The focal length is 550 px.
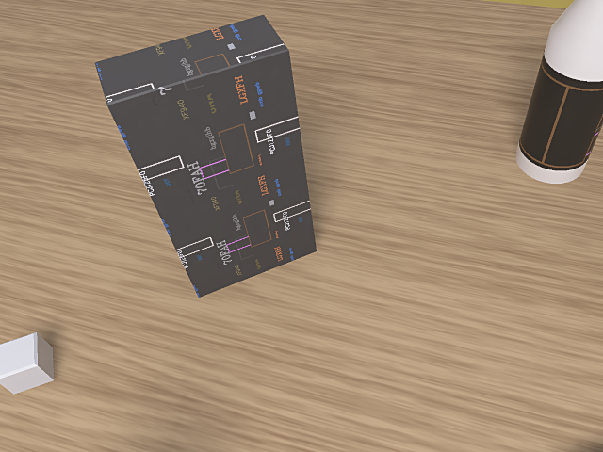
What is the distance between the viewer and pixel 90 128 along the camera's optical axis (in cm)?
54.2

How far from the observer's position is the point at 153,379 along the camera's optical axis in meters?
0.371

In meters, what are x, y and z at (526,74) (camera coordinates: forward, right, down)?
(0.532, 0.223, -0.150)

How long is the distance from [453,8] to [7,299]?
20.99 inches

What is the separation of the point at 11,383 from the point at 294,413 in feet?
0.599

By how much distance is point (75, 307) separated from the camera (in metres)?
0.414

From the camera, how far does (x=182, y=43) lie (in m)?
0.296

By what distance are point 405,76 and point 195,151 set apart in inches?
12.16

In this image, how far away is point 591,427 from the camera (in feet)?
1.049

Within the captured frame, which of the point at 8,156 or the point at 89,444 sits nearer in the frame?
the point at 89,444

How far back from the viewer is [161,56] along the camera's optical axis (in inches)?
11.44

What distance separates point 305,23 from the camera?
2.051 ft

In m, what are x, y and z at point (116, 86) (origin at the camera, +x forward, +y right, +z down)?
(0.277, -0.091, -0.069)

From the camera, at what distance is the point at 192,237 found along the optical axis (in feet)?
1.176

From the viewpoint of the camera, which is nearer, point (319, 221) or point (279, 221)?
point (279, 221)

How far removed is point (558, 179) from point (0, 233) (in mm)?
459
